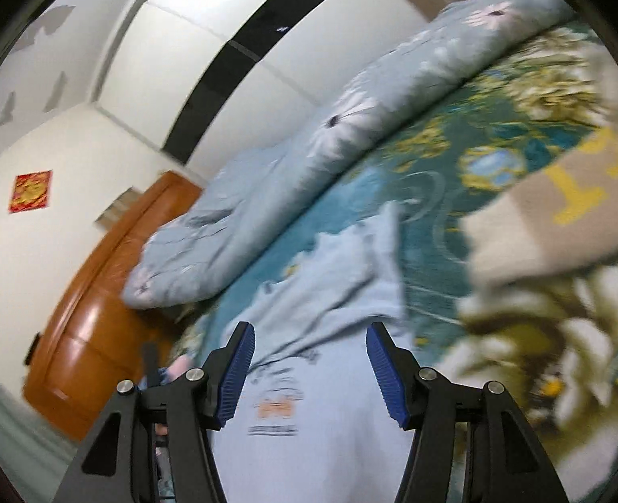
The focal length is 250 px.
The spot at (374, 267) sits 22.4 cm from the camera.
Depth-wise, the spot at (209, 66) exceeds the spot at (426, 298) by 106.2 cm.
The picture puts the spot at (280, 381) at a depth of 25.7 cm.
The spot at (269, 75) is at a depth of 130.2 cm.
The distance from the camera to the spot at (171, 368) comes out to 51.7 cm.
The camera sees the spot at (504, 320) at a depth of 11.3 cm.
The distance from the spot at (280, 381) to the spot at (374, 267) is 16.9 cm.
